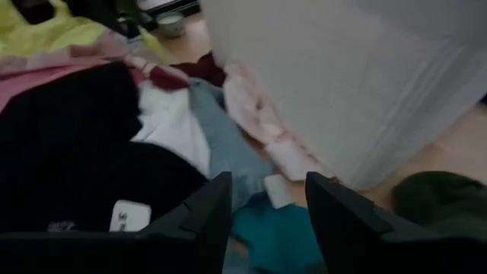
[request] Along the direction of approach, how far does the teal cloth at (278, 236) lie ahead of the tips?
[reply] Roughly 102 mm ahead of the tips.
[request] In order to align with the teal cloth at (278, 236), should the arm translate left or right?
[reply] right
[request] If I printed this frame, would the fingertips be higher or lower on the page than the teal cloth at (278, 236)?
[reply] The fingertips are higher in the frame.
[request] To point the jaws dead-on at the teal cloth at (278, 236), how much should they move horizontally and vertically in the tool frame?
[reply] It's 22 mm to the right and 123 mm down.
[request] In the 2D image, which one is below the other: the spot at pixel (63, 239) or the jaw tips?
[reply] The spot at pixel (63, 239) appears below the jaw tips in the 2D image.
